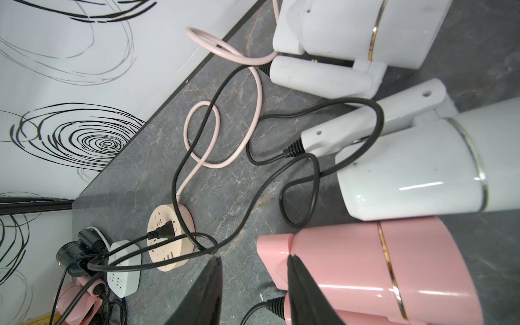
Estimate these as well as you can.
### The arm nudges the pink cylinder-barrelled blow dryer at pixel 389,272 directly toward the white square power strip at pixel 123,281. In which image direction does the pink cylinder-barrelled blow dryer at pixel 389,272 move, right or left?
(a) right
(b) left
(b)

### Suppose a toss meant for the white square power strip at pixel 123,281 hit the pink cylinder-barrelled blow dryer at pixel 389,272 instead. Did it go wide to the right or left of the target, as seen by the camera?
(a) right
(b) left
(a)

